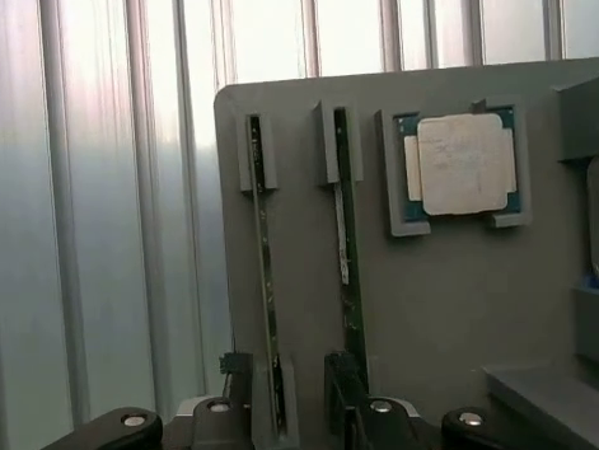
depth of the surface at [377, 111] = 23.1 cm
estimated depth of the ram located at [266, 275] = 21.7 cm
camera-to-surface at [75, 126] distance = 22.5 cm
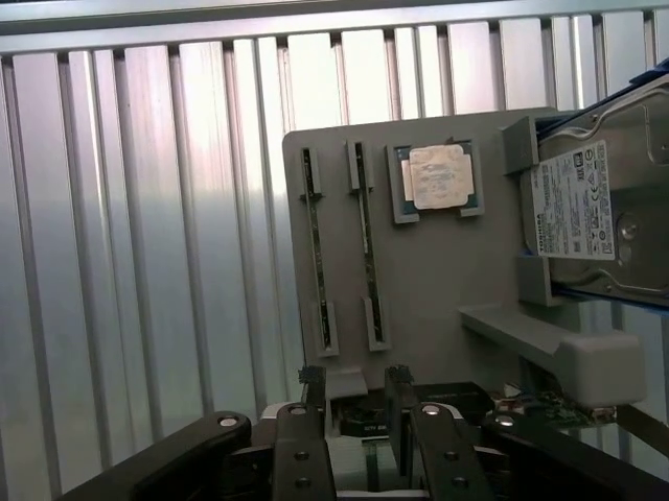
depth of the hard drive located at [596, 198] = 21.5 cm
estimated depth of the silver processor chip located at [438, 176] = 28.5 cm
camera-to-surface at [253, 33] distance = 30.0 cm
